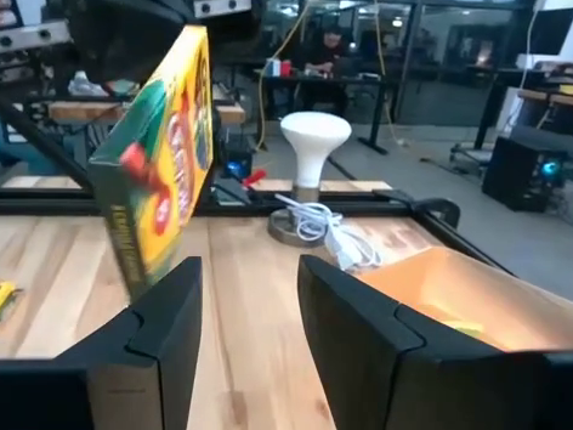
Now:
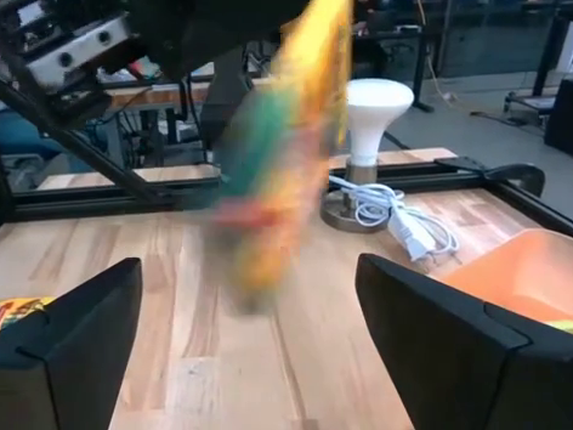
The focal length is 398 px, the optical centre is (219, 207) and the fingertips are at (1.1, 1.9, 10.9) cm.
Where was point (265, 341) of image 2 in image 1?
[205, 327]
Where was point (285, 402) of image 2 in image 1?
[218, 377]
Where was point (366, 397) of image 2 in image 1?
[286, 376]
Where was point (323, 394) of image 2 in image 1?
[251, 371]
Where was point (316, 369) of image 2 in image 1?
[247, 352]
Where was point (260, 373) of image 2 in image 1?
[199, 354]
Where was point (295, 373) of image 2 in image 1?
[229, 354]
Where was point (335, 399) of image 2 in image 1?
[261, 376]
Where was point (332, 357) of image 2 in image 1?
[261, 343]
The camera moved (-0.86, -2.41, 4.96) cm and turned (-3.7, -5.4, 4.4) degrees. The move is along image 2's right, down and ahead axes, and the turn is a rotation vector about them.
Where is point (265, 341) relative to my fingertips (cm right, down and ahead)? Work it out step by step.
In image 1: (205, 327)
Lens distortion: small
Corrected for the turn = (205, 327) rotated by (3.7, 5.4, -4.4) degrees = (251, 299)
Disparity in y = 299 - 341 = -42 px
Pixels from centre = 299 - 207 = 92 px
Depth = (focal length * move down - pixels from centre * move ahead) / disparity = (398 * (-2.41) - 92 * 4.96) / (-42) = (-959.18 - 456.32) / (-42) = -1415.5 / (-42) = 33.7 cm
Right of the camera = (x - centre x) * depth / focal length = (265 - 219) * 33.7 / 398 = 3.9 cm
Down from the camera = (y - centre y) * depth / focal length = (341 - 207) * 33.7 / 398 = 11.3 cm
From the fingertips = (right, down, depth) - fingertips = (3.9, 11.3, 33.7) - (1.1, 1.9, 10.9) = (2.8, 9.4, 22.8) cm
Between the fingers? no
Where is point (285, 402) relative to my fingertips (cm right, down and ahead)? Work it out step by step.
In image 1: (218, 377)
Lens distortion: small
Corrected for the turn = (218, 377) rotated by (3.7, 5.4, -4.4) degrees = (267, 346)
Disparity in y = 346 - 402 = -56 px
Pixels from centre = 346 - 207 = 139 px
Depth = (focal length * move down - pixels from centre * move ahead) / disparity = (398 * (-2.41) - 139 * 4.96) / (-56) = (-959.18 - 689.44) / (-56) = -1648.62 / (-56) = 29.4 cm
Right of the camera = (x - centre x) * depth / focal length = (285 - 219) * 29.4 / 398 = 4.9 cm
Down from the camera = (y - centre y) * depth / focal length = (402 - 207) * 29.4 / 398 = 14.4 cm
From the fingertips = (right, down, depth) - fingertips = (4.9, 14.4, 29.4) - (1.1, 1.9, 10.9) = (3.8, 12.5, 18.5) cm
Between the fingers? no
